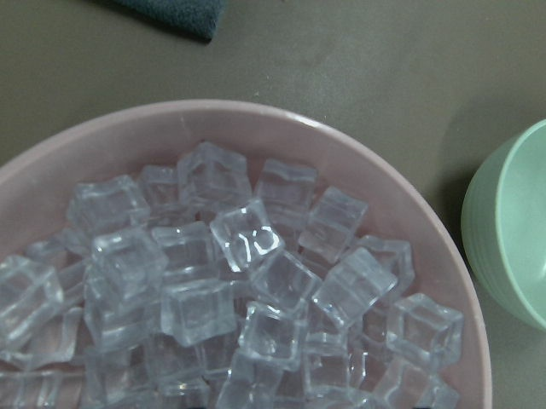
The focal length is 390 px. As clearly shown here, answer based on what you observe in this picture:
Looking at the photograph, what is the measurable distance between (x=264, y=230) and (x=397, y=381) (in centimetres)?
8.6

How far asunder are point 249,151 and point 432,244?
0.083 metres

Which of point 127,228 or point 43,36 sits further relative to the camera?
point 43,36

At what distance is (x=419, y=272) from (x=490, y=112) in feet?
0.616

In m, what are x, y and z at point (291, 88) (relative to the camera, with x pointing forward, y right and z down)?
(0.251, 0.011, -0.073)

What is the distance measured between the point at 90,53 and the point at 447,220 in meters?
0.249

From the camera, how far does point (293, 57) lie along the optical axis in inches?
10.00

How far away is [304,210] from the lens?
173mm

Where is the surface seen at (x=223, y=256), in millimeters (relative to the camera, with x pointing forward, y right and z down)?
(166, -21, 22)

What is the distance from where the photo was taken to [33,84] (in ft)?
0.687

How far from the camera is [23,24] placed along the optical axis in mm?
211

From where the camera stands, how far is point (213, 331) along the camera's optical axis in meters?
0.160

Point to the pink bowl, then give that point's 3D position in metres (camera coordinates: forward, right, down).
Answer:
[255, 113], at (0.139, -0.007, -0.032)

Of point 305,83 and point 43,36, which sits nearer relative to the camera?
point 43,36

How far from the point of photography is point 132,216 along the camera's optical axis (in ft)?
0.508

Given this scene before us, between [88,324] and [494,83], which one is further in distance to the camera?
[494,83]

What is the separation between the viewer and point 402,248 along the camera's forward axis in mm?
168

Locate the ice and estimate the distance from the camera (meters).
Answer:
(287,282), 0.169 meters

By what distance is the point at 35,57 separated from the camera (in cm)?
21.1

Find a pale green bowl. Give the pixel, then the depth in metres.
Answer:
[512, 229], 0.282 metres
